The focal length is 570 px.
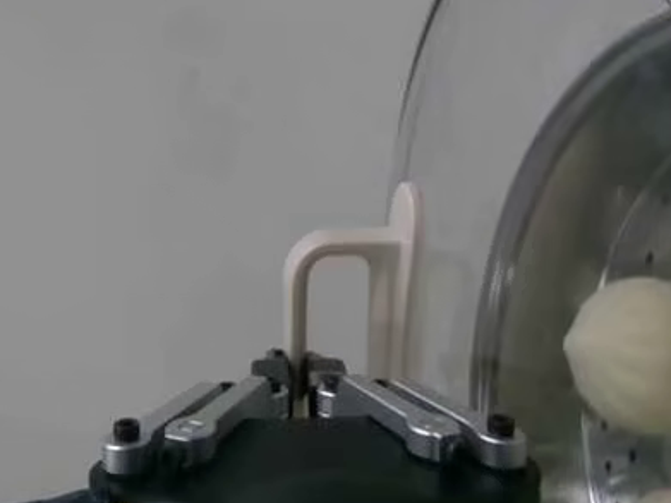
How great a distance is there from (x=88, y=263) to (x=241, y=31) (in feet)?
0.86

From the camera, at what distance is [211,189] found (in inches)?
20.46

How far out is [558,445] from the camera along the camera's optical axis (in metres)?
0.37

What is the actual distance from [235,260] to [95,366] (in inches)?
7.02

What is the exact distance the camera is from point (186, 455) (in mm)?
150

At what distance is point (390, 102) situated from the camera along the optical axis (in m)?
0.52

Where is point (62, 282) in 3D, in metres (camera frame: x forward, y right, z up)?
(0.525, -0.268, -0.031)

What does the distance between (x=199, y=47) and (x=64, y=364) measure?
0.34 meters

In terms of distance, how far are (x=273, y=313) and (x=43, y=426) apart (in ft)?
0.86

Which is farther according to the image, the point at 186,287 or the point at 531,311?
the point at 186,287

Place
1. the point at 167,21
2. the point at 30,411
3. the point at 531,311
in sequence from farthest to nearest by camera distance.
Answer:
the point at 30,411
the point at 167,21
the point at 531,311

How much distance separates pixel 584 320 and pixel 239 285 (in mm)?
315

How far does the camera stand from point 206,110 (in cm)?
50.9

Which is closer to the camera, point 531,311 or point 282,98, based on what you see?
point 531,311

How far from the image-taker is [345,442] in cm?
16.4

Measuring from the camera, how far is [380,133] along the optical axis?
521mm

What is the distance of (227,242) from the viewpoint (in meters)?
0.53

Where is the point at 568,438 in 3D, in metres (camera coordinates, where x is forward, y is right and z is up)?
(0.374, 0.143, -0.116)

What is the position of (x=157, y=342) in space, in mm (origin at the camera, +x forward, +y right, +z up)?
(539, -176, -89)

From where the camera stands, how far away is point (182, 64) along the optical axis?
50.2 cm

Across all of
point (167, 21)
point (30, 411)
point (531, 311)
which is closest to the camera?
point (531, 311)

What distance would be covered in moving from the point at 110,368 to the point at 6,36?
13.13 inches

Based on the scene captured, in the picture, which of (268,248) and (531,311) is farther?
(268,248)
